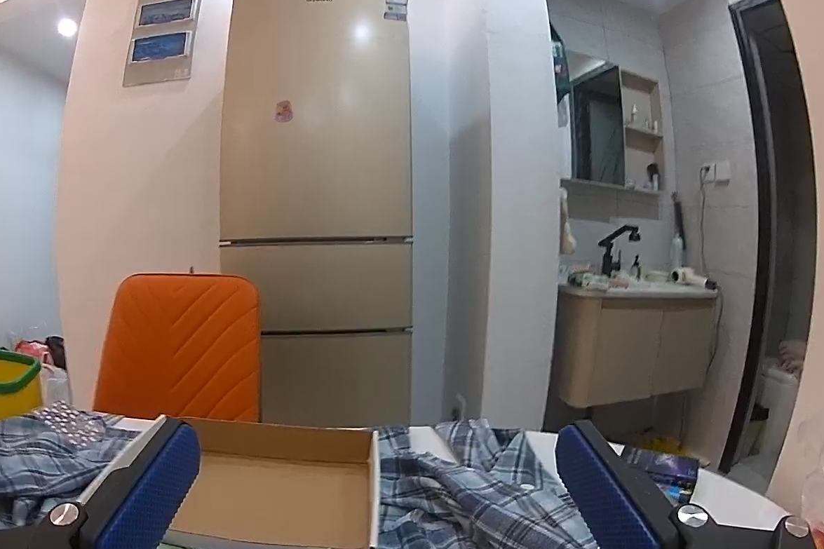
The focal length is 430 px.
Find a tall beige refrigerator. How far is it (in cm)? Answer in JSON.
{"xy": [314, 171], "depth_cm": 108.1}
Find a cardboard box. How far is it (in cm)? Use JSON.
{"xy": [291, 497], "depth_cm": 36.4}
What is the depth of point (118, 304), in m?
0.742
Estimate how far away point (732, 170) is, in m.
1.340
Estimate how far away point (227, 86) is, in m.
1.021
